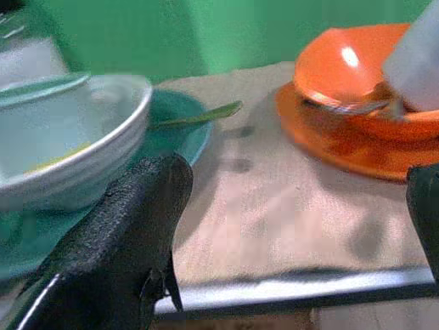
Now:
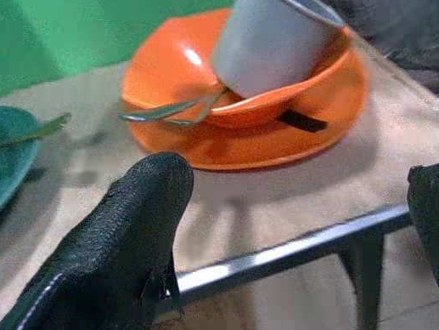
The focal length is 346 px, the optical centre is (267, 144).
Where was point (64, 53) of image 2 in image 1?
[214, 51]
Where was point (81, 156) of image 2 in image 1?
[233, 145]
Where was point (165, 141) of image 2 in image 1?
[320, 142]
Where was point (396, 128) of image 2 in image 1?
out of view
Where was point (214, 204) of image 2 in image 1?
[380, 210]
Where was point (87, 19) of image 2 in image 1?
[242, 23]
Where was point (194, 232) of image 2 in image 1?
[358, 234]
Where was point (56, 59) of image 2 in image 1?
[206, 56]
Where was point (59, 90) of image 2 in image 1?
[205, 84]
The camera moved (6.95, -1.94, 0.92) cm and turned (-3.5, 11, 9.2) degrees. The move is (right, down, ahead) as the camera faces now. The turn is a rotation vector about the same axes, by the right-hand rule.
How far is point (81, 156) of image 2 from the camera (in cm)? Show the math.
Same point in image 1: (233, 145)
Lens distortion: small
With the camera's turn undone = (233, 145) rotated by (3.5, -11, -9.2) degrees = (163, 135)
Disparity in x = 163 - 81 = 82 px
Pixels from centre = 163 - 267 = -104 px
Depth = (focal length * move right - pixels from centre * move ahead) / disparity = (346 * 6.95 - (-104) * 0.92) / 82 = (2404.7 - (-95.68)) / 82 = 2500.38 / 82 = 30.5 cm
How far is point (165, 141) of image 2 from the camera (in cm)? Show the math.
Same point in image 1: (320, 142)
Lens distortion: small
With the camera's turn undone = (320, 142) rotated by (3.5, -11, -9.2) degrees = (251, 118)
Disparity in x = 251 - 165 = 86 px
Pixels from centre = 251 - 267 = -16 px
Depth = (focal length * move right - pixels from centre * move ahead) / disparity = (346 * 6.95 - (-16) * 0.92) / 86 = (2404.7 - (-14.72)) / 86 = 2419.42 / 86 = 28.1 cm
